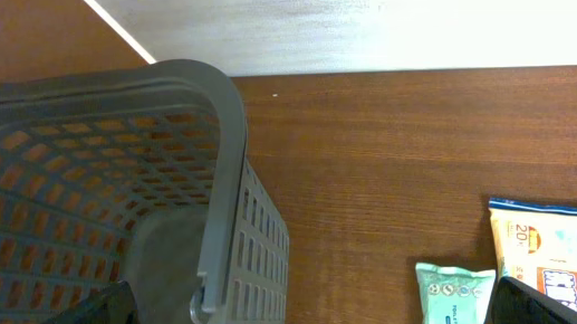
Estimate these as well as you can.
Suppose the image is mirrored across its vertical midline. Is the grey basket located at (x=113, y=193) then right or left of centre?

right

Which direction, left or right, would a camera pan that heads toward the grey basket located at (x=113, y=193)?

left

